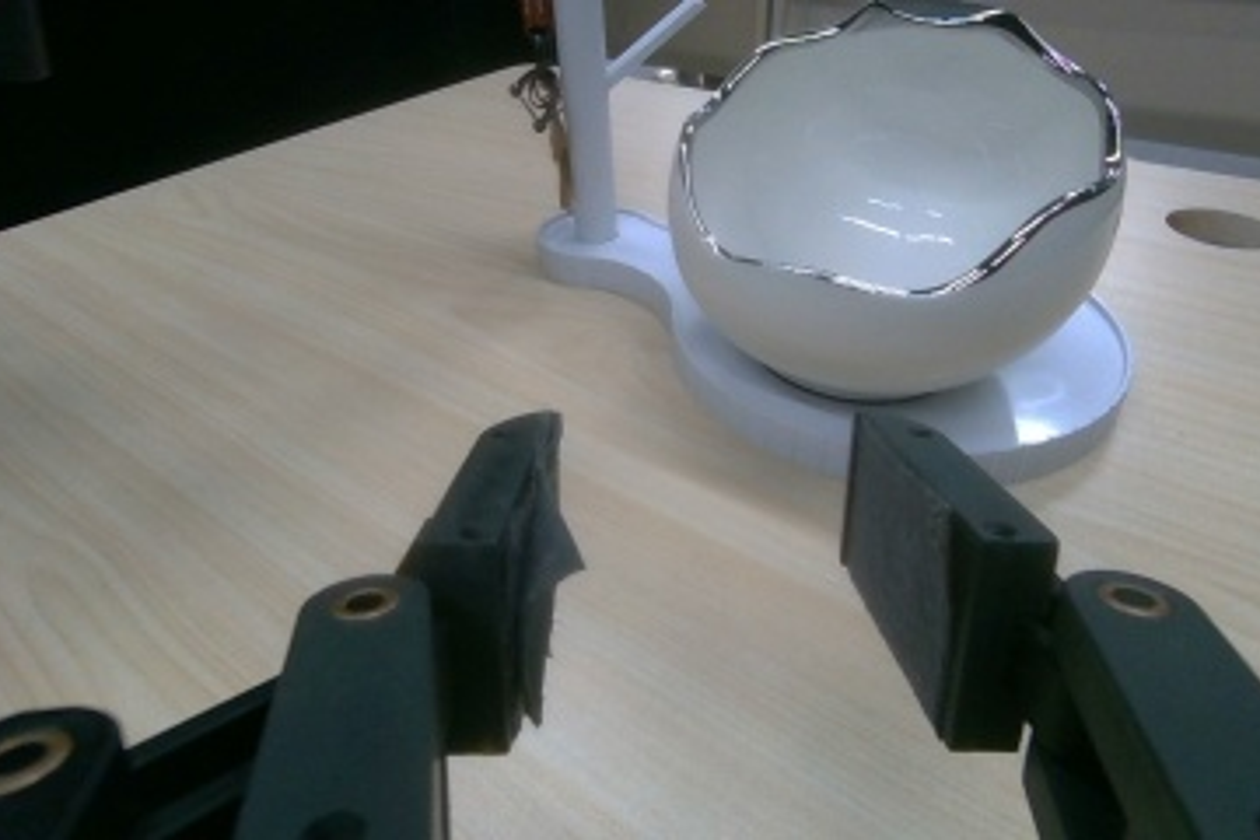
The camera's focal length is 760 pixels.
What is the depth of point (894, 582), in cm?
8.7
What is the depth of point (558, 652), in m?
0.195
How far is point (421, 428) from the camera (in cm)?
26.6
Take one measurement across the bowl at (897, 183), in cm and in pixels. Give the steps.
True span ~ 12.1 cm
Opposite edges: (670, 201), (1121, 201)
Span in pixels = 1121 - 670 = 451 px
